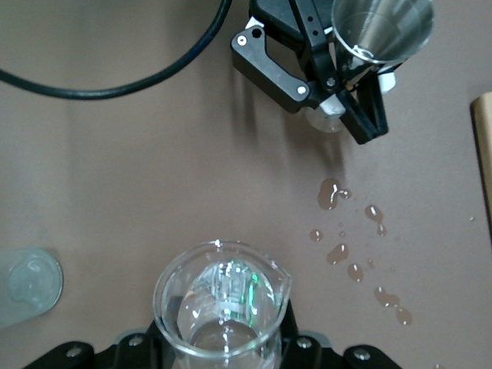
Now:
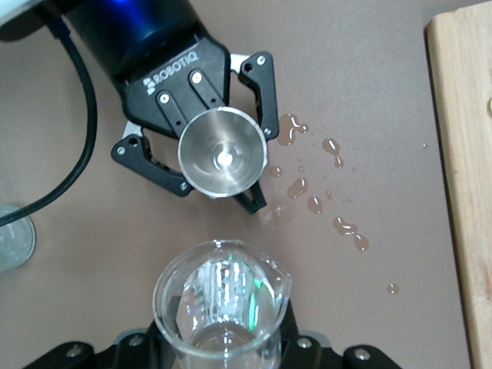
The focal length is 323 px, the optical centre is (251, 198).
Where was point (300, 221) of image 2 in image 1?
[339, 289]
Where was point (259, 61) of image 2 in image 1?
moved
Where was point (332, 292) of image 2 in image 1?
hidden
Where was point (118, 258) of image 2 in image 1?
[145, 314]
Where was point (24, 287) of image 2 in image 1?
[44, 337]
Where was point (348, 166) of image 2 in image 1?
[391, 235]
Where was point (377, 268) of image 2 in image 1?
[421, 345]
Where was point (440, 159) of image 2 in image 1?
[488, 233]
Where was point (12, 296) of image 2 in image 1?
[30, 345]
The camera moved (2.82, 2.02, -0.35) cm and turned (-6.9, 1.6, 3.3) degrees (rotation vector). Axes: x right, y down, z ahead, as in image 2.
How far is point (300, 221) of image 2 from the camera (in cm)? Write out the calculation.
Match in image 1: (339, 289)
Lens distortion: small
Without the rotation = (339, 289) rotated by (6.9, -1.6, -3.3) degrees = (331, 243)
Parallax in x = 331 - 300 = 31 px
Pixels from centre = 331 - 251 = 80 px
Depth = (focal length * move right - pixels from centre * move ahead) / parallax = (323 * 2.82 - 80 * (-0.35)) / 31 = (910.86 - (-28)) / 31 = 938.86 / 31 = 30.3 cm
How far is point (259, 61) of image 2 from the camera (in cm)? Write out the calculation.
Match in image 1: it moved, so can't triangulate
Depth: about 18.3 cm
